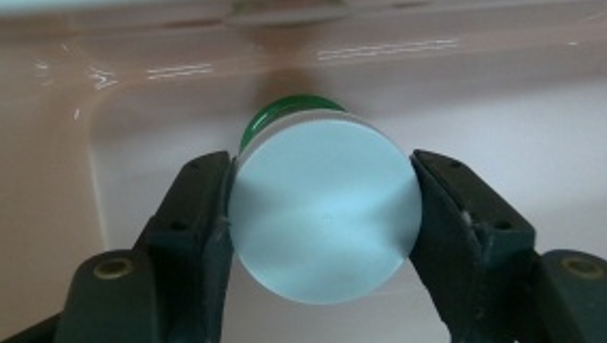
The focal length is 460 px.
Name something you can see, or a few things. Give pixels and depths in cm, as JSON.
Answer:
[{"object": "round can", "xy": [326, 209], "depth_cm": 9.4}]

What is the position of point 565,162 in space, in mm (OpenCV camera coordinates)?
(99, -3, 180)

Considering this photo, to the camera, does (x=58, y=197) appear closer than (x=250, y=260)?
No

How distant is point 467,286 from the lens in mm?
79

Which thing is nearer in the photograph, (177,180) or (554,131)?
(177,180)

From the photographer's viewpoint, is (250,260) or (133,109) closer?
(250,260)

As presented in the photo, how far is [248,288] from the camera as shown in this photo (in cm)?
17.4

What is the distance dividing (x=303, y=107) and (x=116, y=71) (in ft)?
0.217

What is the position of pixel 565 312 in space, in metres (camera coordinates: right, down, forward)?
(0.034, 0.019, 0.063)

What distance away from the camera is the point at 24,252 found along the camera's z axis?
0.159 m

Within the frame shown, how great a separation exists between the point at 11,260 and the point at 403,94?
0.152 metres

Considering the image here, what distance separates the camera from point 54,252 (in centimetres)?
16.1

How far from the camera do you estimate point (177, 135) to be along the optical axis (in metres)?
0.157

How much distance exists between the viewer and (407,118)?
6.59 inches

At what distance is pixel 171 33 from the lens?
0.147 m

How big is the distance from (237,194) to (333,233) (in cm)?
2.1

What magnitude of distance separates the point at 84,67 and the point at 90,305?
11.1 centimetres

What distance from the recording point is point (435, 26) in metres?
0.160
